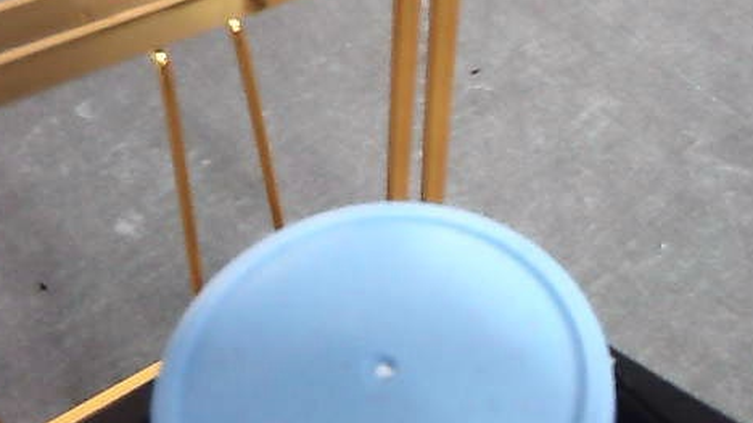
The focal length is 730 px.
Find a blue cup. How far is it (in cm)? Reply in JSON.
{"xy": [385, 402], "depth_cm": 8.3}
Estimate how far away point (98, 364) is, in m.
0.26
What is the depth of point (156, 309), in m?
0.28
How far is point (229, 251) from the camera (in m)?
0.30
